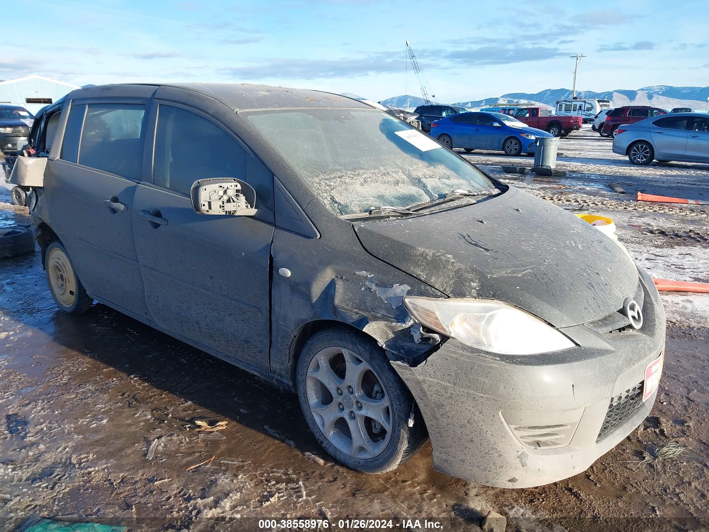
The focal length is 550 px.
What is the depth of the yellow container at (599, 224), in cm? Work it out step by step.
Endpoints: (576, 213), (616, 239)
True span ~ 35.4 cm
Span in pixels = sqrt((616 - 576)**2 + (239 - 213)**2) = 48 px
Depth = focal length * true span / span in pixels = 550 * 35.4 / 48 = 405.6 cm
